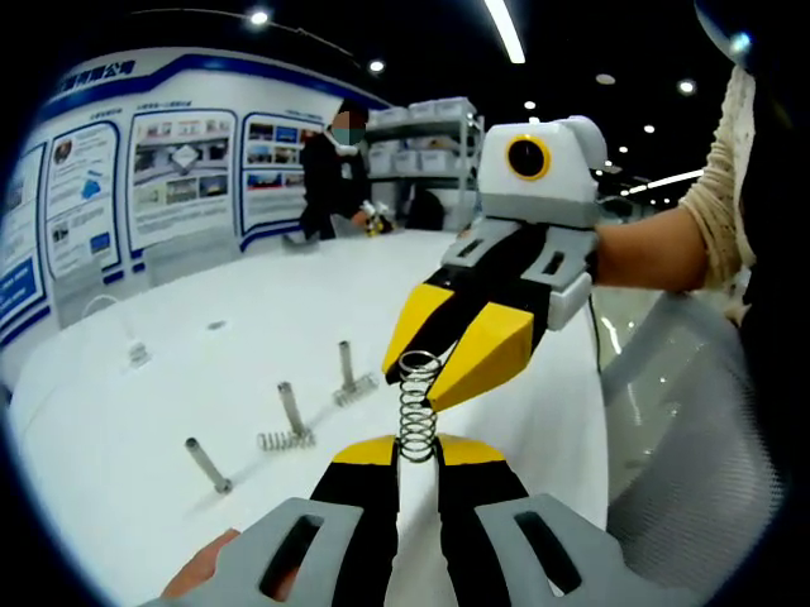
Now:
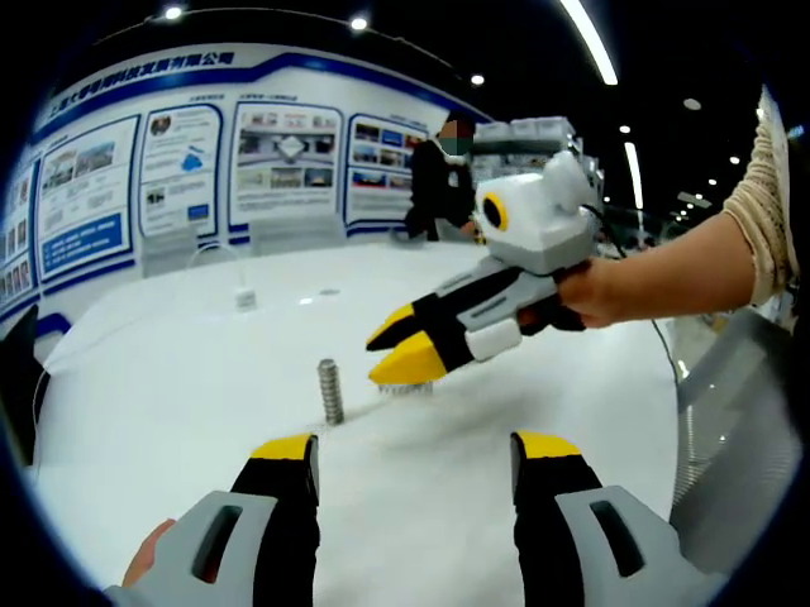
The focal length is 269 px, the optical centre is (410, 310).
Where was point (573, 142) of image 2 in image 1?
[474, 121]
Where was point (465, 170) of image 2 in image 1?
[358, 159]
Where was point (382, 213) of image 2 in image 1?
[279, 214]
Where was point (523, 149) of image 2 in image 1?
[422, 132]
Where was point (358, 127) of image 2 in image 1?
[252, 126]
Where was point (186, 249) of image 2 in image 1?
[93, 286]
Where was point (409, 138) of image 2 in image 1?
[304, 132]
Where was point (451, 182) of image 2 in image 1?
[344, 174]
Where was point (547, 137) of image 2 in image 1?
[447, 118]
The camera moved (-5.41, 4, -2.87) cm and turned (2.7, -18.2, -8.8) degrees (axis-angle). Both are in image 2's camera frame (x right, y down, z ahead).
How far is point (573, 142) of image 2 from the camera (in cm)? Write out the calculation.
Match in image 1: (474, 121)
Lens distortion: too large to triangulate
Estimated depth ≈ 186.6 cm
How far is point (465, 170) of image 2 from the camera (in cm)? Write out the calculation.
Match in image 1: (358, 159)
Lens distortion: too large to triangulate
Estimated depth ≈ 162.3 cm
